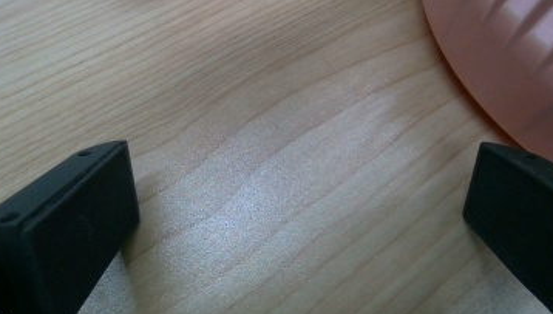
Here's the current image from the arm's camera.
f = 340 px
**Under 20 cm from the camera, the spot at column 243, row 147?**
Yes.

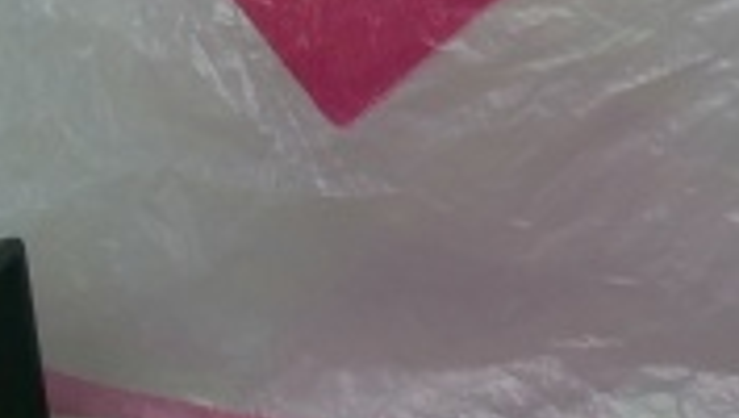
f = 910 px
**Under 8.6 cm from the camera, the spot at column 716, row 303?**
No.

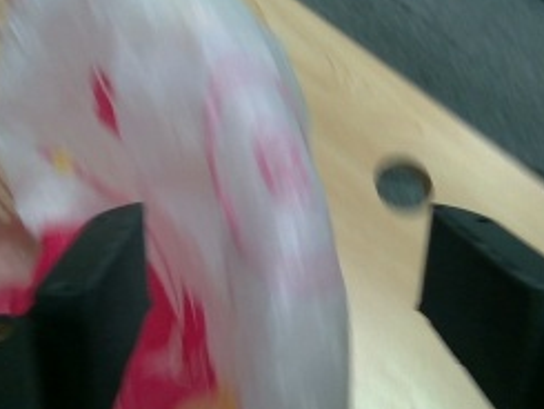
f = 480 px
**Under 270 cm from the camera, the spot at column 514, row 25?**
Yes.

